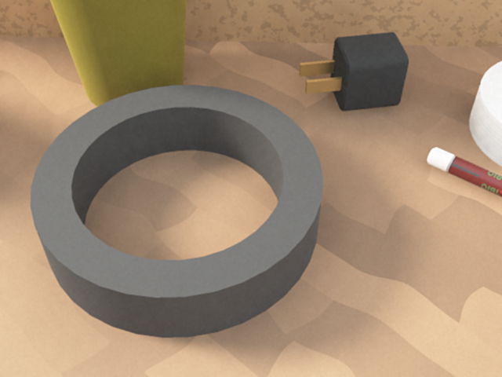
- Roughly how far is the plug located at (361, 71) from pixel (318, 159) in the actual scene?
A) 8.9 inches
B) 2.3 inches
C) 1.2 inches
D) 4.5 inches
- B) 2.3 inches
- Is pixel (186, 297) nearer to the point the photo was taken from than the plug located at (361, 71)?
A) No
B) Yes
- B) Yes
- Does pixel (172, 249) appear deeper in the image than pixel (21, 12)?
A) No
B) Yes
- A) No
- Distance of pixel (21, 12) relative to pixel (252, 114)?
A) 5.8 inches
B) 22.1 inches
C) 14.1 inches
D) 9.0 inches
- A) 5.8 inches
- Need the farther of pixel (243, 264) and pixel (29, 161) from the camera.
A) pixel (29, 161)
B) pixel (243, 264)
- A) pixel (29, 161)
